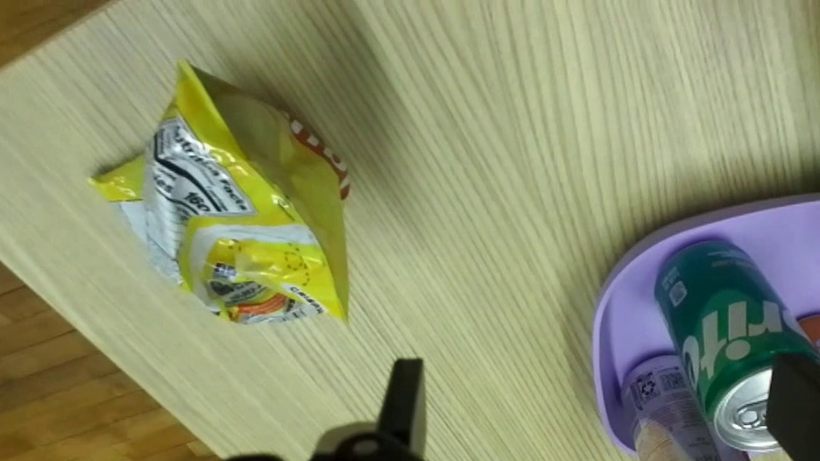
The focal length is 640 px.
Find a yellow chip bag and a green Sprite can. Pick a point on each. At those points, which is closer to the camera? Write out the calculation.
Yellow chip bag: at (253, 210), depth ≈ 24.6 cm
Green Sprite can: at (716, 324), depth ≈ 30.6 cm
Comparison: 24.6 < 30.6
Answer: yellow chip bag
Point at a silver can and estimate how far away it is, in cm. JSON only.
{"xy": [686, 429], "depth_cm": 35.5}
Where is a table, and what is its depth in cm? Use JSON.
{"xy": [472, 176], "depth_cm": 32.7}
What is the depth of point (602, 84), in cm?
30.2
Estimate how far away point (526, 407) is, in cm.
42.7
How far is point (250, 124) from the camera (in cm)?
22.9
